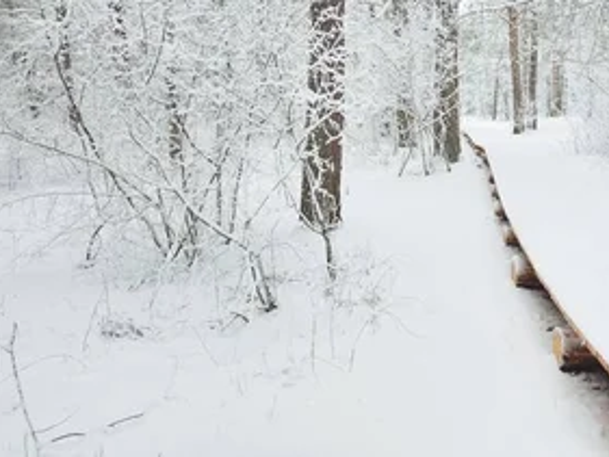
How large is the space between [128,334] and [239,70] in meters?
2.28

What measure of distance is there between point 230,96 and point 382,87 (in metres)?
6.50

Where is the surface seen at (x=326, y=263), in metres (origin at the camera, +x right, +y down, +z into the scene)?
(0.23, 0.35, 6.46)

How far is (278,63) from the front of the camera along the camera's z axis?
216 inches

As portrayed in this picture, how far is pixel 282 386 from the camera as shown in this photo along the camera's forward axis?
4.25 metres

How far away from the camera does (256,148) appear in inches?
224

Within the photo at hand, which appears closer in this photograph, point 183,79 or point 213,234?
point 183,79

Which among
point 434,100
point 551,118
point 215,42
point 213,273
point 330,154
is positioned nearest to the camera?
point 215,42

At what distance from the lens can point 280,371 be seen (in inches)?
175

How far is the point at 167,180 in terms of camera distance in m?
5.37

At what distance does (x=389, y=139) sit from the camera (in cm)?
1671

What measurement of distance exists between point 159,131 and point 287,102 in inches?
42.4

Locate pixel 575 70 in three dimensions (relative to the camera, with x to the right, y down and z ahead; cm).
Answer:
(579, -342, 1297)

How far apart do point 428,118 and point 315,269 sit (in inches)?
249

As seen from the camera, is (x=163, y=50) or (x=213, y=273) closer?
(x=163, y=50)

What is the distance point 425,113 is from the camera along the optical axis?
1174 cm

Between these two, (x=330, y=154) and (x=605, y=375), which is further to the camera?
(x=330, y=154)

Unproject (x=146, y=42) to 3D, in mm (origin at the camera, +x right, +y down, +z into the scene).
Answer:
(-1203, -1459, 5335)

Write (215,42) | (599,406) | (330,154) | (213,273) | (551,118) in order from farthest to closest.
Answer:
1. (551,118)
2. (330,154)
3. (213,273)
4. (215,42)
5. (599,406)

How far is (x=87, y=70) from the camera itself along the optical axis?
591cm

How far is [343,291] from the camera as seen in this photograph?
5.70 metres

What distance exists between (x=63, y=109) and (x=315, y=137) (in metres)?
2.37

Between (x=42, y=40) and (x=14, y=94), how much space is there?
9.92 ft
